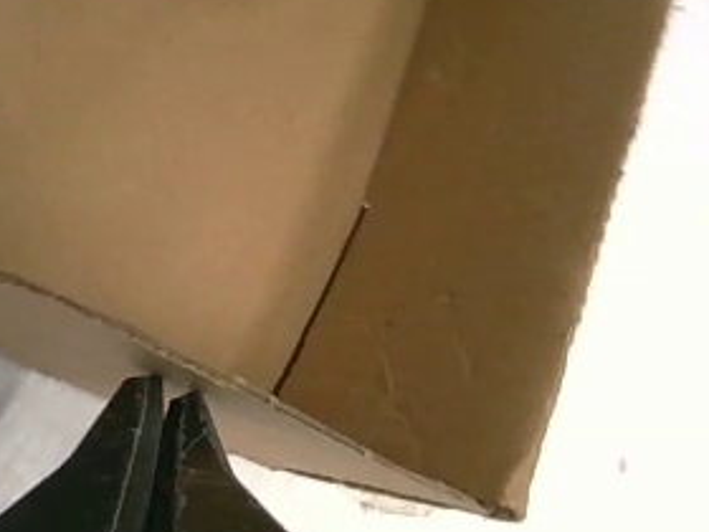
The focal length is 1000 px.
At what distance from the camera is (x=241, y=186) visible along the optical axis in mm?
203

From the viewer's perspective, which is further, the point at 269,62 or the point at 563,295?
the point at 269,62

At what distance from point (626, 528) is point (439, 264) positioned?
128 millimetres

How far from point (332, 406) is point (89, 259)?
0.184 feet

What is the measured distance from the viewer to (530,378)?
0.172 meters

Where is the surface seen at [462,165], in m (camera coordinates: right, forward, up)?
(0.021, 0.206, 0.020)

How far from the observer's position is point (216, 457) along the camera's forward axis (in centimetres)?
11.2

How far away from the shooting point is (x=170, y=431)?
4.72 inches

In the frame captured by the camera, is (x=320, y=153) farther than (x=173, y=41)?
Yes

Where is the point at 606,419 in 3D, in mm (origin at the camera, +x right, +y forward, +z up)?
(67, 281, -42)

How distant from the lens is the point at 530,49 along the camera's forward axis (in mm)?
207

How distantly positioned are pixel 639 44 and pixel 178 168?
0.087m

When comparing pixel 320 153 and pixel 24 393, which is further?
pixel 320 153

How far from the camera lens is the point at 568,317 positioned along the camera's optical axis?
17.4cm

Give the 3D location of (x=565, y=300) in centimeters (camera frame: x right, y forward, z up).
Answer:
(3.5, 17.5, -0.6)

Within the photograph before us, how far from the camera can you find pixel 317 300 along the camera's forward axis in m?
0.215

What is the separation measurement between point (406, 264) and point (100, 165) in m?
0.064

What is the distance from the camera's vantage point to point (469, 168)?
204 mm

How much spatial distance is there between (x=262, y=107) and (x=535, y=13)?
58mm

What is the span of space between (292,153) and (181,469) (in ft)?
0.380

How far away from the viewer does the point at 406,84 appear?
0.228 meters
